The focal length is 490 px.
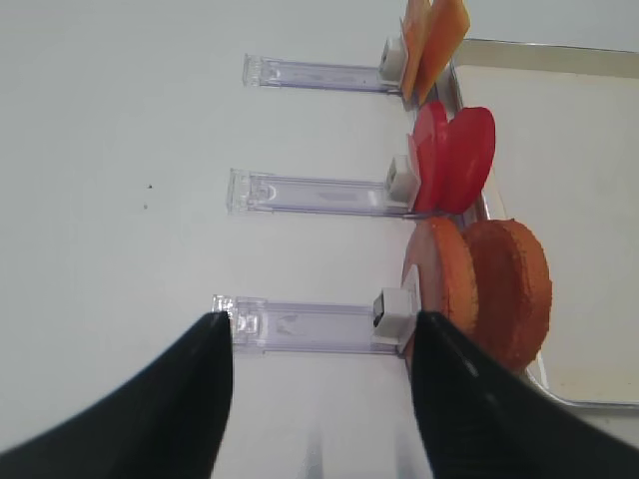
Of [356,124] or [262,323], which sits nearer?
[262,323]

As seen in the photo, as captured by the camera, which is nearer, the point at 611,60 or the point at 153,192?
the point at 153,192

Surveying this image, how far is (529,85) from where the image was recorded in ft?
1.621

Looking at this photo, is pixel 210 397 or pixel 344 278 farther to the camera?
pixel 344 278

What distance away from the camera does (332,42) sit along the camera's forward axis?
0.512 meters

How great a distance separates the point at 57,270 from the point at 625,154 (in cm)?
47.8

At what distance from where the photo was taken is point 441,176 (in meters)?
0.339

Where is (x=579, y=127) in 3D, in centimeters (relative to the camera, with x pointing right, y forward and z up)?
(24.3, 46.2, 8.5)

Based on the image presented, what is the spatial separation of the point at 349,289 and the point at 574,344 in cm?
15.8

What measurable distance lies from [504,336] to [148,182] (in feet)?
0.928

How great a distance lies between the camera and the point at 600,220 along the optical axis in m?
0.402

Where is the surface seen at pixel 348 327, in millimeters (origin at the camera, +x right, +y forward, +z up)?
(19, 332, -75)

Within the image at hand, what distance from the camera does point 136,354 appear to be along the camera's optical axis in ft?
1.020

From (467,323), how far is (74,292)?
254 mm

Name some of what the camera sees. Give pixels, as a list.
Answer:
- clear holder (299, 325)
- bun halves (479, 288)

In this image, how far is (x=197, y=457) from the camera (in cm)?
9.1

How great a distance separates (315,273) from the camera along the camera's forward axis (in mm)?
355

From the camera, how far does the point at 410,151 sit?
0.373 meters
